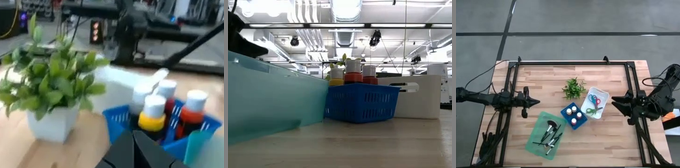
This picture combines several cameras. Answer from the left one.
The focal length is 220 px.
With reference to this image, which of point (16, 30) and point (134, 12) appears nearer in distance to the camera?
point (134, 12)

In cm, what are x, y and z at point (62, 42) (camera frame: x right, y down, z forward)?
(-6.7, -5.5, 30.2)

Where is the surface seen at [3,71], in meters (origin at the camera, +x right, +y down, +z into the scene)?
(-0.295, -0.034, 0.600)

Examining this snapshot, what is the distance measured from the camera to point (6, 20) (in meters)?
3.836

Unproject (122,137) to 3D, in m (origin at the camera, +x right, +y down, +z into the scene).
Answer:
(0.004, 0.024, 0.096)

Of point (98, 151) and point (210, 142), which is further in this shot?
point (98, 151)

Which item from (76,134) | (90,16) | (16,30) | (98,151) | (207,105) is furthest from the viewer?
(16,30)

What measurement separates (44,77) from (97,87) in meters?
0.069

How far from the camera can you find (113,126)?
0.310 m

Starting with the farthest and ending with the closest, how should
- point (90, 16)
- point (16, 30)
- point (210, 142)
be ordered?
1. point (16, 30)
2. point (90, 16)
3. point (210, 142)

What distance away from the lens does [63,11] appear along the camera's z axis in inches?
47.98

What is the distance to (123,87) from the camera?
14.60 inches

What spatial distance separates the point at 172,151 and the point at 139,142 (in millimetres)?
211

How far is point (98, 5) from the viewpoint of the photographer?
3.929 feet

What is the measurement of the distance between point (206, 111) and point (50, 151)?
0.342m

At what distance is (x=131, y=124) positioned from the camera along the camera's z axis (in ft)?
1.064

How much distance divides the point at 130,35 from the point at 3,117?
1.503 ft

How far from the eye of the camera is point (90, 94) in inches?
11.28

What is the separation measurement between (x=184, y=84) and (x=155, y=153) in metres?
0.587

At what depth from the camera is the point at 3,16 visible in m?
3.781

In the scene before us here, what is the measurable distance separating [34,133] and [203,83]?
1.661 ft

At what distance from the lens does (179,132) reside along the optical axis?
1.121 feet

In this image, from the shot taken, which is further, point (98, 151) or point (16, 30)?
point (16, 30)
